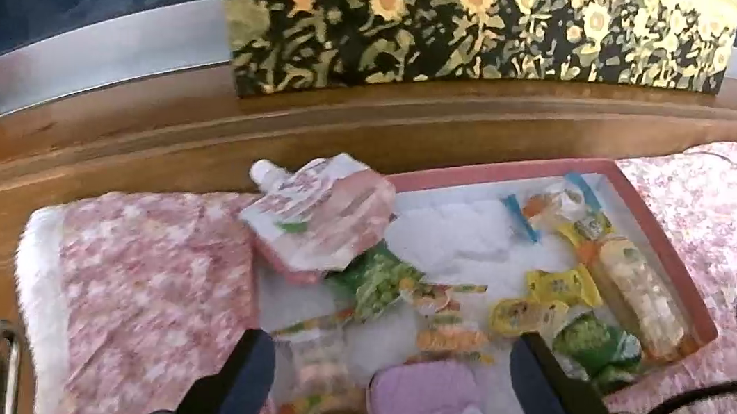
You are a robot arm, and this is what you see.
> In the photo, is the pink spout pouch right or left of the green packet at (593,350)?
left
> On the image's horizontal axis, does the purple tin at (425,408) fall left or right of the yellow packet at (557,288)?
left
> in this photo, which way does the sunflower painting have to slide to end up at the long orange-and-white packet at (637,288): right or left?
right
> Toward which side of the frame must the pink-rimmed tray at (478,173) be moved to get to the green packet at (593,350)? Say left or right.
right
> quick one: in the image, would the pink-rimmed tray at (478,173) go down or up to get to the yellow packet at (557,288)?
down
